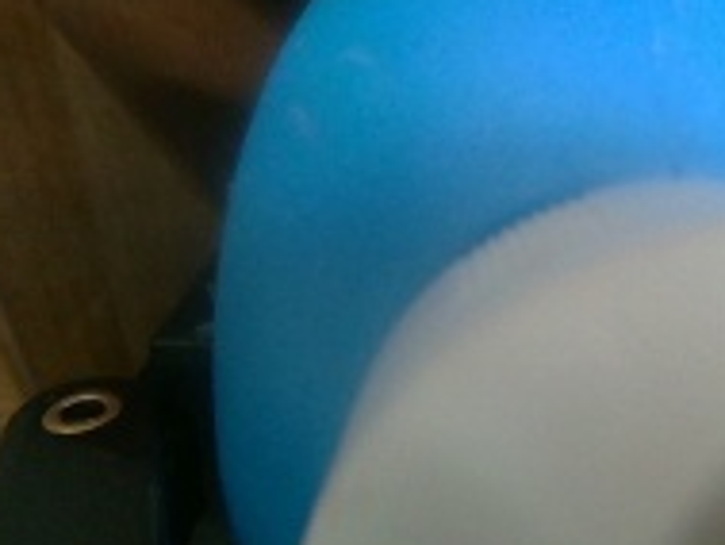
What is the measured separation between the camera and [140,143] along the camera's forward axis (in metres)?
0.098

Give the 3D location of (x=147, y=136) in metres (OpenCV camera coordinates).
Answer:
(-0.025, -0.016, 0.100)

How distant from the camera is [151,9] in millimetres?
106

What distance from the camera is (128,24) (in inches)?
3.88

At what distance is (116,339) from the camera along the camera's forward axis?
0.081 m

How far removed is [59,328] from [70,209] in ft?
0.048

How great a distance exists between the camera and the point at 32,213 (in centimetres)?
7.6

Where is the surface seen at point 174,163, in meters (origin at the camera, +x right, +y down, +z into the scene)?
(-0.023, -0.014, 0.107)

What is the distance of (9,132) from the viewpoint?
0.241ft

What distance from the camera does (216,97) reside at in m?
0.126

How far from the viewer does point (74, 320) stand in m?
0.075

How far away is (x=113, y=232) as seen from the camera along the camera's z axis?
90 millimetres

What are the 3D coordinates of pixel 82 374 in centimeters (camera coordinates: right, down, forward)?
(-2.3, 0.8, 7.5)
